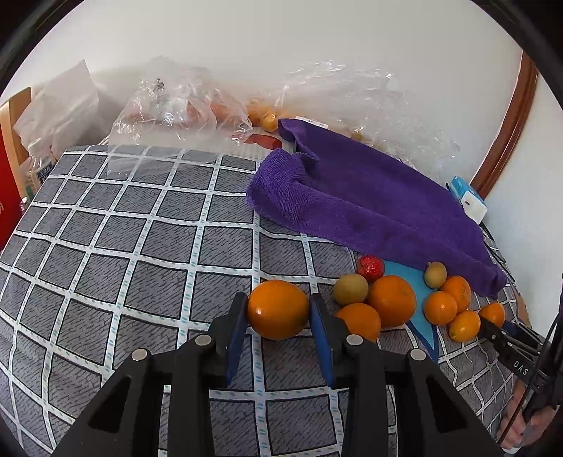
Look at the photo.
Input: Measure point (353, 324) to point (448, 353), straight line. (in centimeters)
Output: 12.5
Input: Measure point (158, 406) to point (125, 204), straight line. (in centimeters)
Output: 16.0
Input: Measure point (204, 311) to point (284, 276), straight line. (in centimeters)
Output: 5.9
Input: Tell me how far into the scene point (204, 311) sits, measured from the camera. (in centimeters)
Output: 11.6
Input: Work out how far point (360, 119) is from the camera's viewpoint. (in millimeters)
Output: 357
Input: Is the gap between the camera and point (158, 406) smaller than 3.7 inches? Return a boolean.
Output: True
